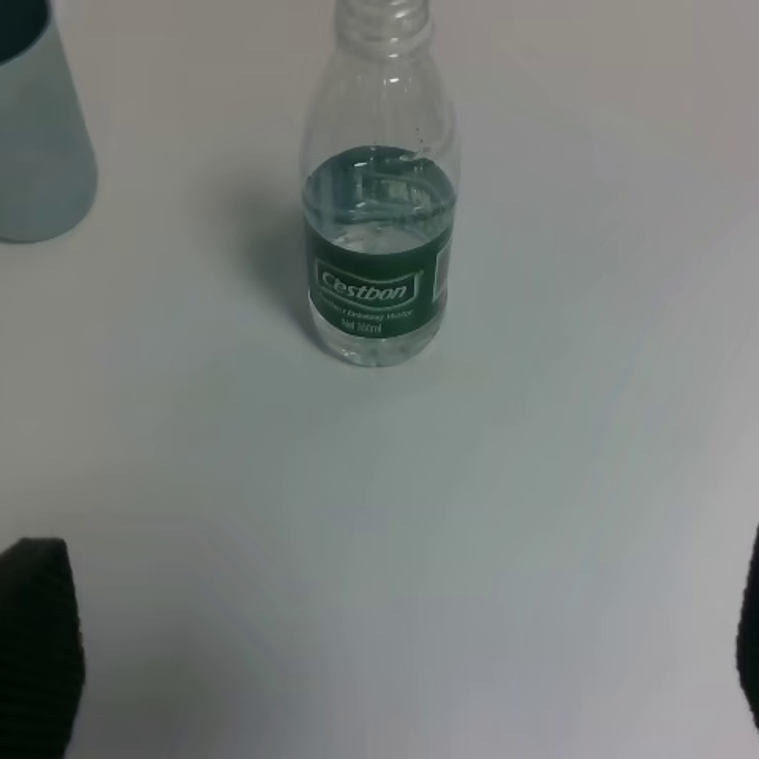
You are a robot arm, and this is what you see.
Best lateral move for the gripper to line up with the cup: left.
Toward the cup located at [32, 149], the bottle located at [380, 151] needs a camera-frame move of 148 millimeters left, 19 millimeters up and 82 millimeters forward.
